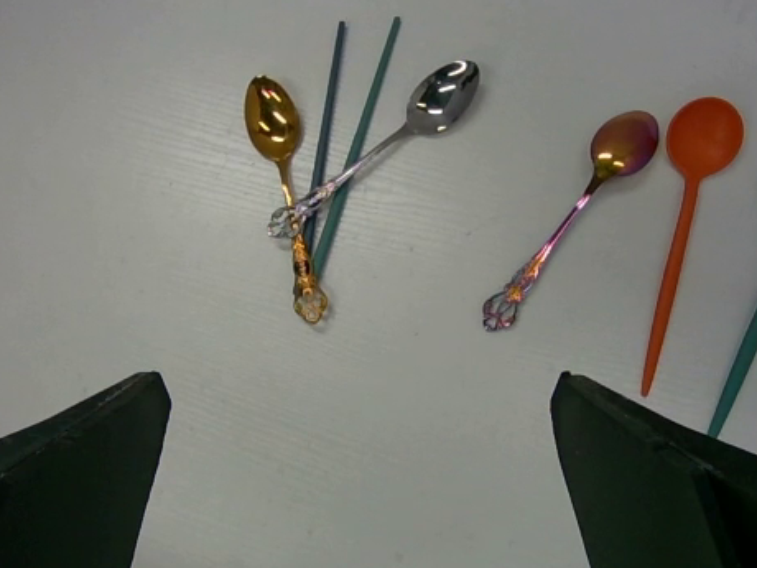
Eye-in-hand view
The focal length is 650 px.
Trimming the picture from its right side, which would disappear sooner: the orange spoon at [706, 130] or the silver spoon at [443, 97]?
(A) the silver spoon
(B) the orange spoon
(B)
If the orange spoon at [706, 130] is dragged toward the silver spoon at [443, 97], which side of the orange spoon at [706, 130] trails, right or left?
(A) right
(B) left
(A)
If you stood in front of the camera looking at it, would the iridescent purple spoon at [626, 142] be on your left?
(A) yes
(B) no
(A)
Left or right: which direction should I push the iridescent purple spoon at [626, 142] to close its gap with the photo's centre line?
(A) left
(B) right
(A)
